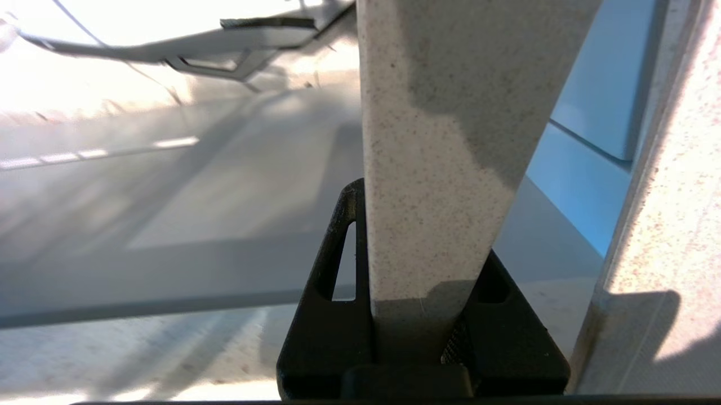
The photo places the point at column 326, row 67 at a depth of 82 centimeters.
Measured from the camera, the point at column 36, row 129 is 77 centimeters away.
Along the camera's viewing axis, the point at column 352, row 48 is 81 centimeters out.
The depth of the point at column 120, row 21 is 59 centimeters.
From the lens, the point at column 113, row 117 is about 78 centimeters away.
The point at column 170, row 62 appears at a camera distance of 67 centimeters.
